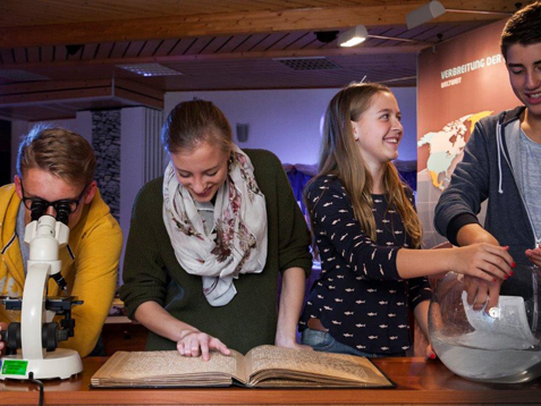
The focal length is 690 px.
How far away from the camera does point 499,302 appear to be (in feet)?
4.90

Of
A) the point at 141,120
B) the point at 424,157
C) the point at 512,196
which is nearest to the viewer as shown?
the point at 512,196

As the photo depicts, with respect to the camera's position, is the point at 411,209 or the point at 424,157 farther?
the point at 424,157

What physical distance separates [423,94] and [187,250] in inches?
191

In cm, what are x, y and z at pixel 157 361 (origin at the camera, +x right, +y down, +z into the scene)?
(-28, 39, 169)

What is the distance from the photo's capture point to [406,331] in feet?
7.23

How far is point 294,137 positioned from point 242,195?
26.5 feet

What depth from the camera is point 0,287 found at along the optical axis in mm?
2047

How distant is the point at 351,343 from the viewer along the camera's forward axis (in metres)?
2.15

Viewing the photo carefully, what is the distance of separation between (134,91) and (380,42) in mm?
4431

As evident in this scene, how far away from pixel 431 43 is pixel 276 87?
12.9ft

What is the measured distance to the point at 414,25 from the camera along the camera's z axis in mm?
5292

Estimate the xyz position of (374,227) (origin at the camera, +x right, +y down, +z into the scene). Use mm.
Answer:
(332, 78, 2189)

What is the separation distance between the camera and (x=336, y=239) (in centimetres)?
209

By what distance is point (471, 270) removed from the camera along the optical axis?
1523 mm

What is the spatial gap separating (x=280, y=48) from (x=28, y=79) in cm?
458

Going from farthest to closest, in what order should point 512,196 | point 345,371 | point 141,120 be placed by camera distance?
1. point 141,120
2. point 512,196
3. point 345,371

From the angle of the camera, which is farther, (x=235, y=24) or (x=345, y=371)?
(x=235, y=24)

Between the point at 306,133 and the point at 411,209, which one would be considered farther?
the point at 306,133

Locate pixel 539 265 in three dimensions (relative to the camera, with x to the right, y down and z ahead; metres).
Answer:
(0.66, 0.15, 1.68)

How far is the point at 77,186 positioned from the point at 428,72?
17.1ft

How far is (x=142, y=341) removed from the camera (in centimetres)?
457

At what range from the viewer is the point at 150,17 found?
7.05 metres
